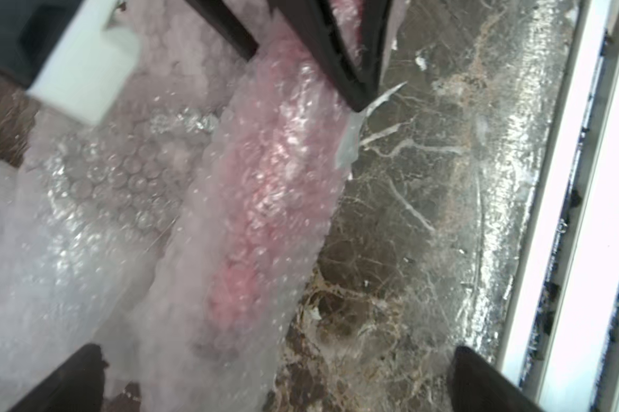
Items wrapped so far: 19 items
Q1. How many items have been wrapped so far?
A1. 19 items

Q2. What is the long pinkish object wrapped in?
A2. Clear bubble wrap

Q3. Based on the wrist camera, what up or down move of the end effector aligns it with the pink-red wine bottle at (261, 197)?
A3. 0.9 cm up.

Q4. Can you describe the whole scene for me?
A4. A long pinkish object wrapped in clear bubble wrap lies on a shiny, brown marble-patterned surface. Black gripper fingers reach in from the top, and more bubble wrap is spread out on the left. A pale metallic rail or frame runs along the right side.

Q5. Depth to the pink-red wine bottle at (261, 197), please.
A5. 14.8 cm.

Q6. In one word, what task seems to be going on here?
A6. Packing

